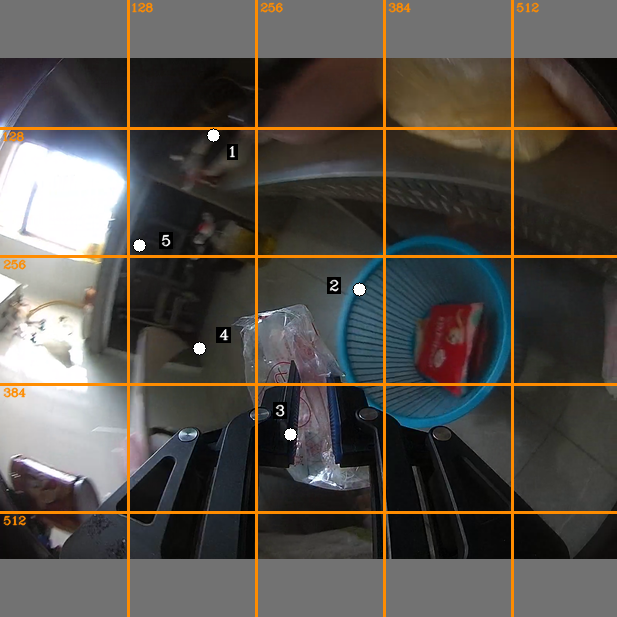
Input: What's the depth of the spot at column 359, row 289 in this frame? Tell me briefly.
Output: 390 millimeters from the camera.
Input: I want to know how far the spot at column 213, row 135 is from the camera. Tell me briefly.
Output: Somewhere near 441 millimeters.
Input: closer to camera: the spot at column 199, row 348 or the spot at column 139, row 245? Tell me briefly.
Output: Pretty sure it's the spot at column 139, row 245.
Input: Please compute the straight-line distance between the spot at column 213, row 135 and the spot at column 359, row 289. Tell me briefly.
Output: They're about 540 millimeters apart.
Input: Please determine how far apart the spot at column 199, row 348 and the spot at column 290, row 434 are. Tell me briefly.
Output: I get 1610 millimeters.
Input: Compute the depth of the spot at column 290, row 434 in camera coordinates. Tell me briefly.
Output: 72 millimeters from the camera.
